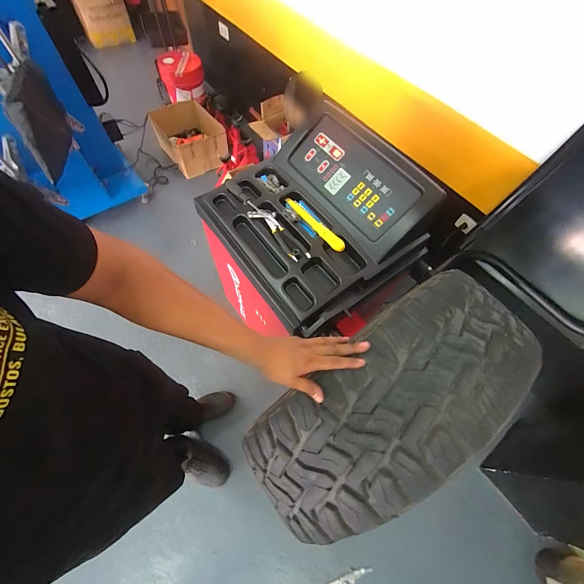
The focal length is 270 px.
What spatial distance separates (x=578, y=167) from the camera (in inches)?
31.64

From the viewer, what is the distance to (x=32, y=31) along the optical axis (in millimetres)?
1094

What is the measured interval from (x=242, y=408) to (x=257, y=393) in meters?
0.097

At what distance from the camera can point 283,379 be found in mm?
432

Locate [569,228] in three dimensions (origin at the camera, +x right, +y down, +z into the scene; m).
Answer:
(0.900, -0.206, 0.889)

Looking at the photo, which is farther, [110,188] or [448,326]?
[110,188]

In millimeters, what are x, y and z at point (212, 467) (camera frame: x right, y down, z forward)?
(-330, 730, 1141)

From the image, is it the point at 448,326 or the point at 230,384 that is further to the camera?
the point at 230,384

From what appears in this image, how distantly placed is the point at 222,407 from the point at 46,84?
4.650 ft

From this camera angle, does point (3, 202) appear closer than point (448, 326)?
Yes

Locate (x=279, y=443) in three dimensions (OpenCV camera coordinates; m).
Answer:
(-0.023, 0.282, 0.508)

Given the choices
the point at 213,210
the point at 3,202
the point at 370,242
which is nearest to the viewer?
the point at 3,202

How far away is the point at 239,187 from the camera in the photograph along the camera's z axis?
2.942 feet

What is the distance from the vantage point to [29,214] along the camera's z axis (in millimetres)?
254

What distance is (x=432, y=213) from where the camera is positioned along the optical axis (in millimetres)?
734

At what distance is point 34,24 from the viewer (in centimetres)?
108.1

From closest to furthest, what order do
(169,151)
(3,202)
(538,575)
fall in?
(3,202)
(538,575)
(169,151)

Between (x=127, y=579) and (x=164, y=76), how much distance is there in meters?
2.874

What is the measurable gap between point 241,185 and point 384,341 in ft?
2.328

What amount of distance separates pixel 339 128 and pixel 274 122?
43.44 inches

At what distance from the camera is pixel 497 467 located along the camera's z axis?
1.174 metres

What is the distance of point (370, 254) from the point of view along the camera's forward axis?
0.769 meters

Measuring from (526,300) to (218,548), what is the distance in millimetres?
1497
